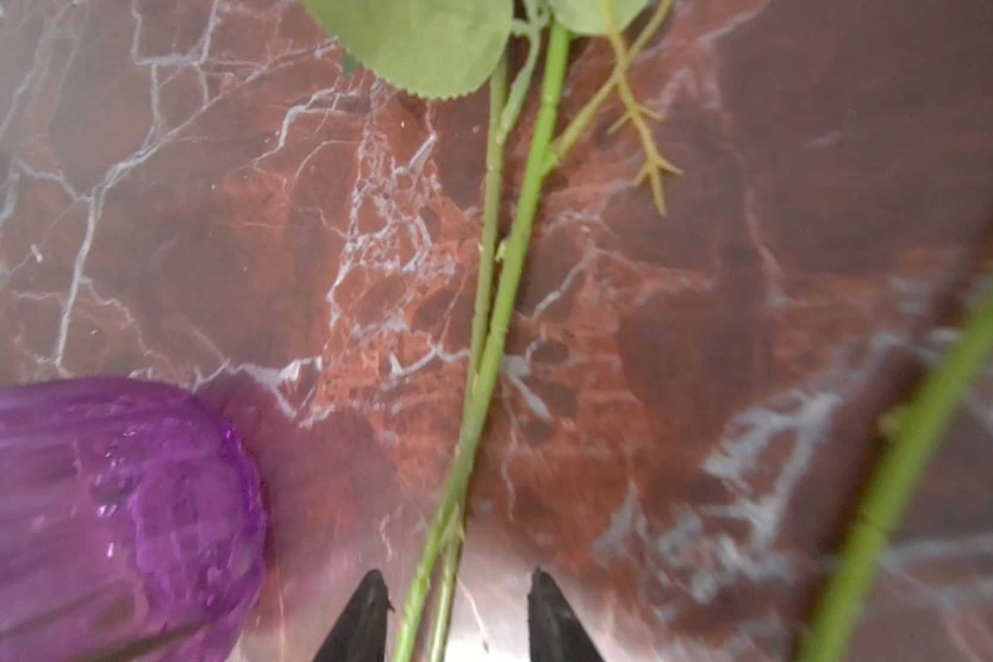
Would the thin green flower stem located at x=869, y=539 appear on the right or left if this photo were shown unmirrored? Right
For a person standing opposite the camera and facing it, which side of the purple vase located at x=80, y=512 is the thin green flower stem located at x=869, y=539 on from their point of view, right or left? Left
